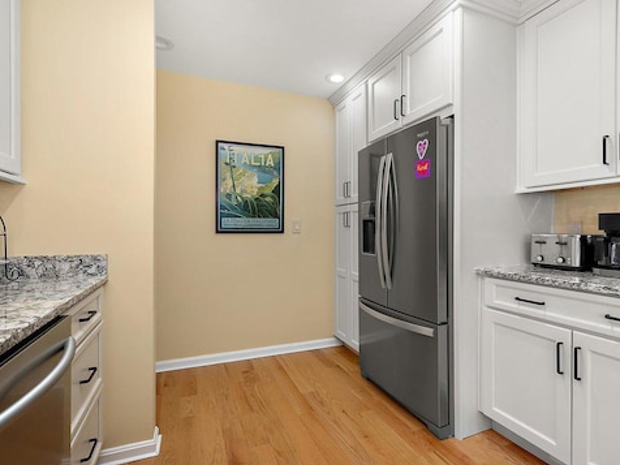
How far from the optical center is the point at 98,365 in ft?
5.44

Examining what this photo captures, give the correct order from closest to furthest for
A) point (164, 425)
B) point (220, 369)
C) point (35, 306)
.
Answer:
point (35, 306) → point (164, 425) → point (220, 369)

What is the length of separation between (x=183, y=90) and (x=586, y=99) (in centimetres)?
283

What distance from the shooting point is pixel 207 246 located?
311 centimetres

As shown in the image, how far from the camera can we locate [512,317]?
173cm

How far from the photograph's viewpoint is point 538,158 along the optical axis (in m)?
1.90

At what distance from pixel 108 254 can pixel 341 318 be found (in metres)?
2.10

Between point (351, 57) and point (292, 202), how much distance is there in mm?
1340

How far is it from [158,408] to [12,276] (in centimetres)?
120

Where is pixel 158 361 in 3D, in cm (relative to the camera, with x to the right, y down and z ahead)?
(-122, 105, 297)

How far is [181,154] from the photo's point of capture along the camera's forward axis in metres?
3.01

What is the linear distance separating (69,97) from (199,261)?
1.64m

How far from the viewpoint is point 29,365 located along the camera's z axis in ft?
2.92

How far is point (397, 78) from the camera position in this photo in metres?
2.38

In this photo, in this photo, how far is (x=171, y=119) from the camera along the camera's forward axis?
297cm

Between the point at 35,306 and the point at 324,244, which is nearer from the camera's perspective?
the point at 35,306

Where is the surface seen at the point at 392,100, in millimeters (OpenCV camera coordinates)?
(590, -927, 2438)

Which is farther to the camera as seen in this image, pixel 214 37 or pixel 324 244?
pixel 324 244

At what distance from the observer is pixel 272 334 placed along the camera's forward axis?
329 centimetres

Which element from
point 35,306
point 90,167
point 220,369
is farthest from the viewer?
point 220,369

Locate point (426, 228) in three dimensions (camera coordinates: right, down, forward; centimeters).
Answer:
(66, -2, 193)

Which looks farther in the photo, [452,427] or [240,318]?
[240,318]

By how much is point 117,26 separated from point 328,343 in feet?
9.53
